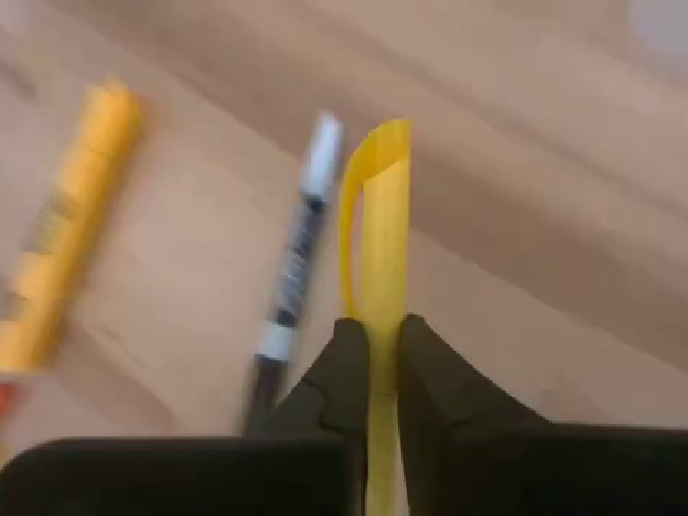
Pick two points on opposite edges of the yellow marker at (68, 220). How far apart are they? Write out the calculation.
Physical size ≈ 12.2 cm
Opposite edges: (10, 372), (121, 85)
Size in pixels = √((121 - 10)² + (372 - 85)²) = 308 px
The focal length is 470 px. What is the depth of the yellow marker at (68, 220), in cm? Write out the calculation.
Depth = focal length × physical size / size in pixels = 470 × 12.2 / 308 = 18.6 cm
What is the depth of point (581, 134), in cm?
16.3
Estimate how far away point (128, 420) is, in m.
0.18
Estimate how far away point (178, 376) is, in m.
0.18
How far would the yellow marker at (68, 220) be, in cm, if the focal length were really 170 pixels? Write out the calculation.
Depth = focal length × physical size / size in pixels = 170 × 12.2 / 308 = 6.7 cm
